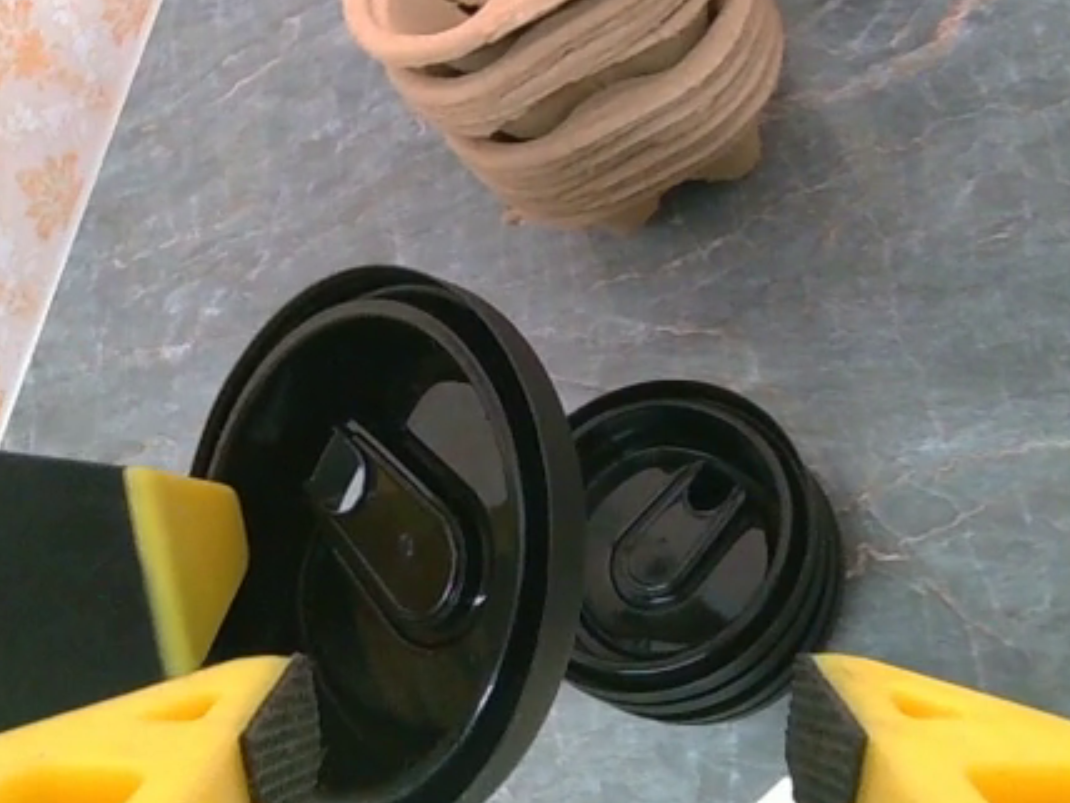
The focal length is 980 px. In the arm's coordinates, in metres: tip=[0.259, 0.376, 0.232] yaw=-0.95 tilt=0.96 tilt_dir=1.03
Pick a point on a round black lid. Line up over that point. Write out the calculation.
Round black lid: at (391, 434)
Where the gripper would land: (940, 727)
Gap right in the picture ~ -0.062 m
Gap up in the picture ~ 0.049 m
Picture right, in the arm's axes = (cos(yaw), sin(yaw)) = (cos(-0.95), sin(-0.95)) = (0.582, -0.813)
Picture up, in the arm's axes = (-sin(yaw), cos(yaw)) = (0.813, 0.582)
Move = gap right * picture right + gap up * picture up = -0.062 * (0.582, -0.813) + 0.049 * (0.813, 0.582) = (0.004, 0.079) m
Goal = tip + move = (0.259, 0.376) + (0.004, 0.079) = (0.263, 0.455) m
Distance to move = sqrt(0.004**2 + 0.079**2) = 0.079 m
Lined up before moving (within 0.02 m)? 0.079 >= 0.02, so no
